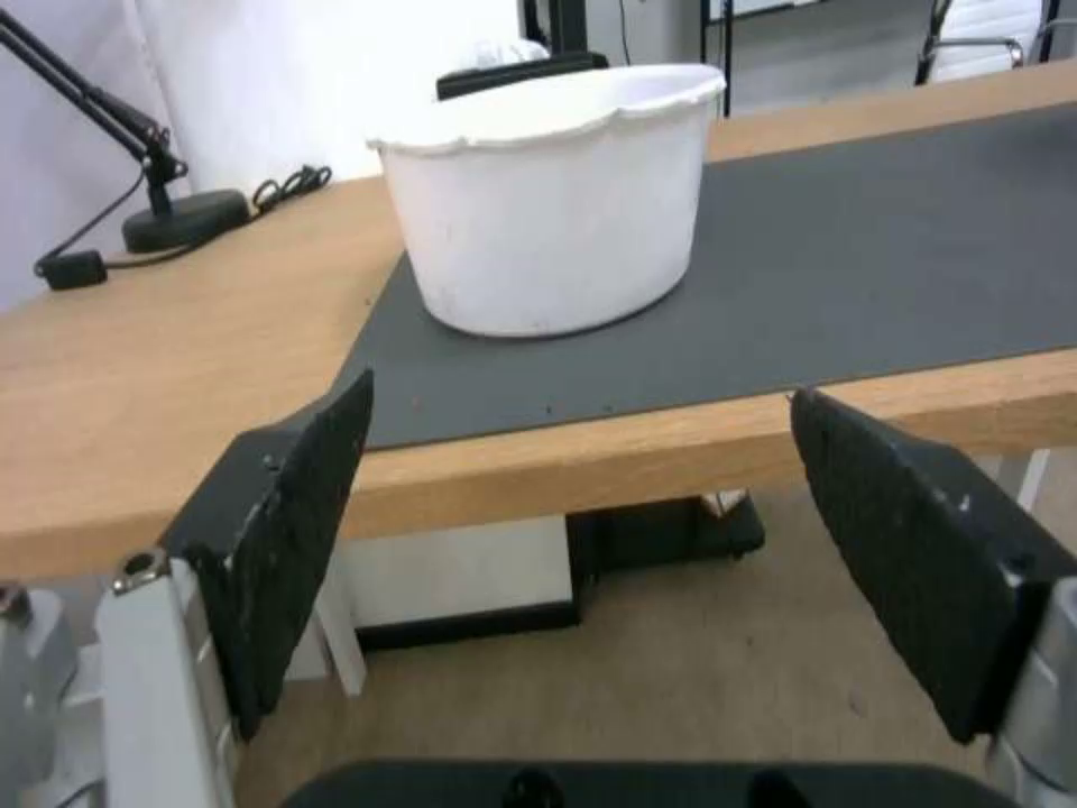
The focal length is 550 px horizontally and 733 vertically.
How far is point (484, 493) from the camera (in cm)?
24.7
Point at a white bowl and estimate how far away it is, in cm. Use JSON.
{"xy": [544, 192], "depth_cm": 27.2}
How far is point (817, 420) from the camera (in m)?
0.110
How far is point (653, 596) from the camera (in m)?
1.212
